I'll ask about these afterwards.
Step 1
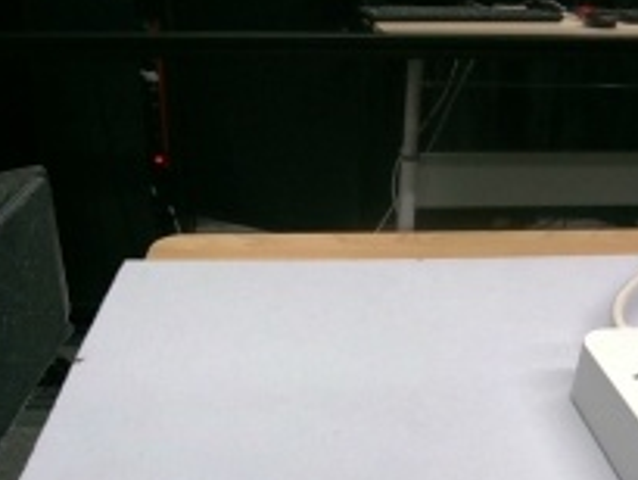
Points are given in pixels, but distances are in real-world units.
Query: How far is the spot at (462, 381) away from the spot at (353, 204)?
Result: approximately 1.80 m
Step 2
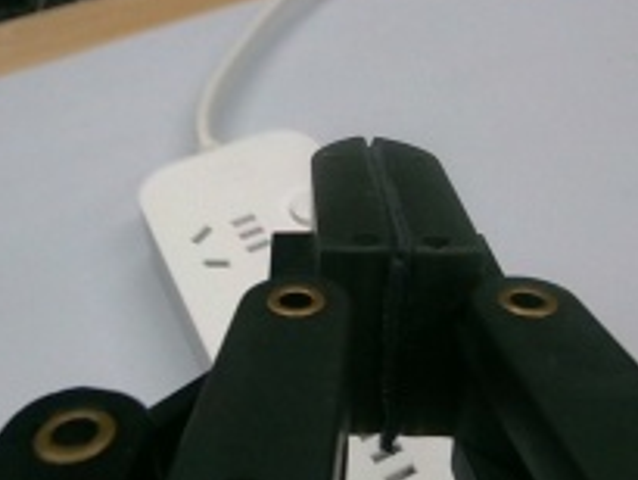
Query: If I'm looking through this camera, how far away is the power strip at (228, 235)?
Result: approximately 0.22 m
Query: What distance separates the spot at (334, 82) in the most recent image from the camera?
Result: approximately 0.34 m
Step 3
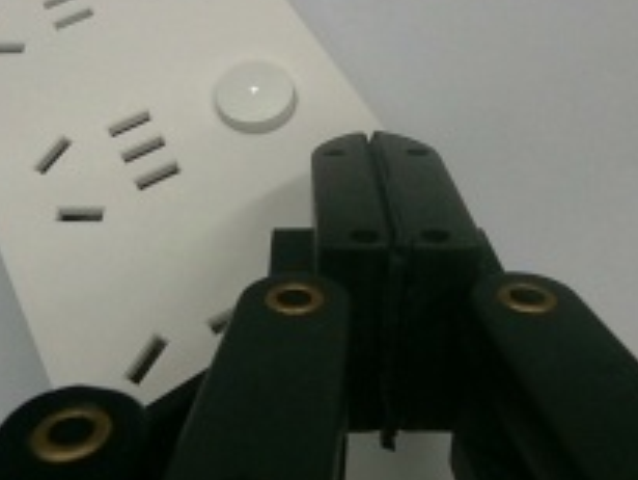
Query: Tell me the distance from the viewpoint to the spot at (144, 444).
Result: approximately 0.06 m
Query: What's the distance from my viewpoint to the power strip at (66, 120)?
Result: approximately 0.12 m
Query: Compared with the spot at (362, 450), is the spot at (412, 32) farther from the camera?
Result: yes
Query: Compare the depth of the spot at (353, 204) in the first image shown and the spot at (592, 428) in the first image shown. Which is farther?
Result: the spot at (353, 204) in the first image shown
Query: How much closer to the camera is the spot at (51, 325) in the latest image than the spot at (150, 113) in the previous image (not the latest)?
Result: 0.22 m
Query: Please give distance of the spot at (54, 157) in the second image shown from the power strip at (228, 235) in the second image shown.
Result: approximately 0.13 m
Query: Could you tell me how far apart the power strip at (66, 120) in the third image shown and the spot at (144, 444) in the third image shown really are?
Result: approximately 0.08 m
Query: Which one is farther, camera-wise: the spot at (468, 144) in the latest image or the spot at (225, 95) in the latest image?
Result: the spot at (468, 144) in the latest image
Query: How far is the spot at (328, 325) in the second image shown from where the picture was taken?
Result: approximately 0.07 m
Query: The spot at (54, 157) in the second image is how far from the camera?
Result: approximately 0.31 m
